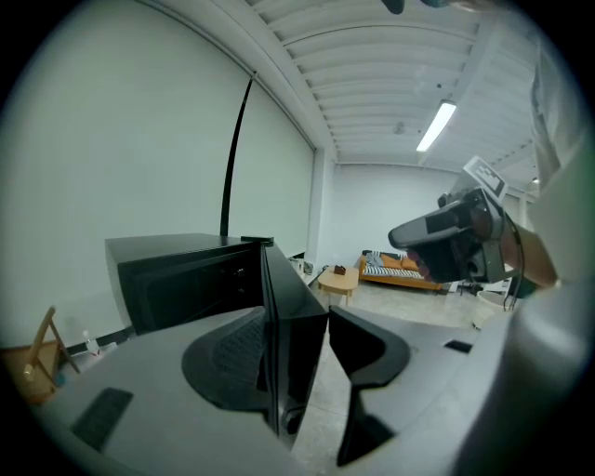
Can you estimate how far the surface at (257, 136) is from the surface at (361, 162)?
The distance of the surface at (361, 162) from the surface at (257, 136) is about 2.77 m.
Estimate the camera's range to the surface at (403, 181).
The camera is separated from the surface at (403, 181) by 2.73 m.
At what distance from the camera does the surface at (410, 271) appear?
The surface at (410, 271) appears at a camera distance of 2.40 m.
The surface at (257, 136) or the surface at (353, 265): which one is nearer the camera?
In the comparison between the surface at (257, 136) and the surface at (353, 265), the closer to the camera is the surface at (257, 136).
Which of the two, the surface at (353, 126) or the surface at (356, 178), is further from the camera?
Out of the surface at (353, 126) and the surface at (356, 178), the one further from the camera is the surface at (356, 178).
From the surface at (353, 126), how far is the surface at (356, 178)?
The actual distance between the surface at (353, 126) and the surface at (356, 178) is close to 1.36 m.
